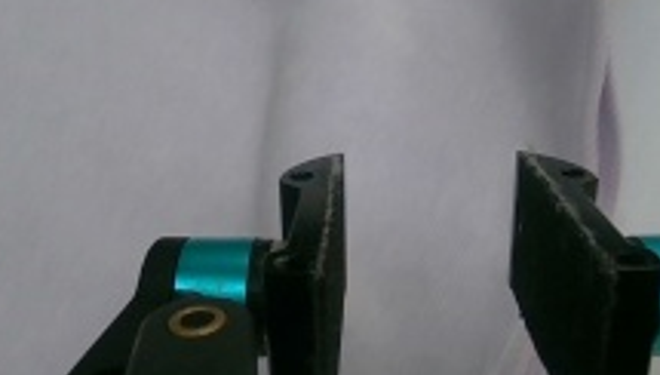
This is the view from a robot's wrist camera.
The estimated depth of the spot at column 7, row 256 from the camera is 17.6 cm.
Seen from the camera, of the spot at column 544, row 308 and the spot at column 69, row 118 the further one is the spot at column 69, row 118.
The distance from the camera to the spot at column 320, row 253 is 7.8 cm.
